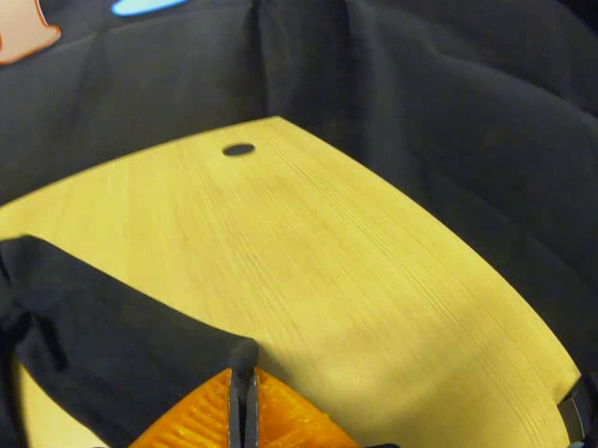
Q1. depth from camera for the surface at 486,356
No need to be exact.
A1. 0.20 meters.

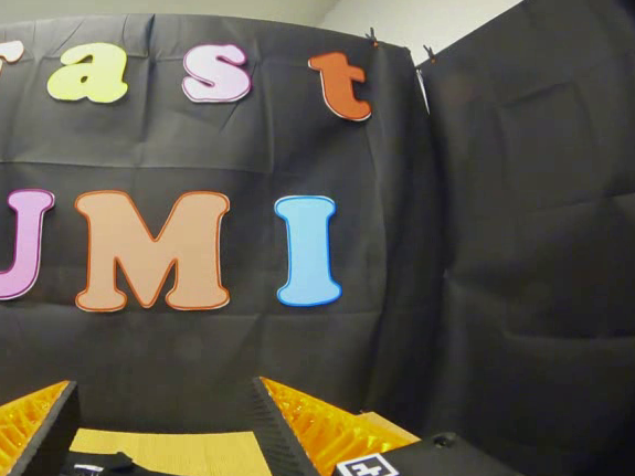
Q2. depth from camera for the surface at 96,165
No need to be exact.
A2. 0.72 meters.

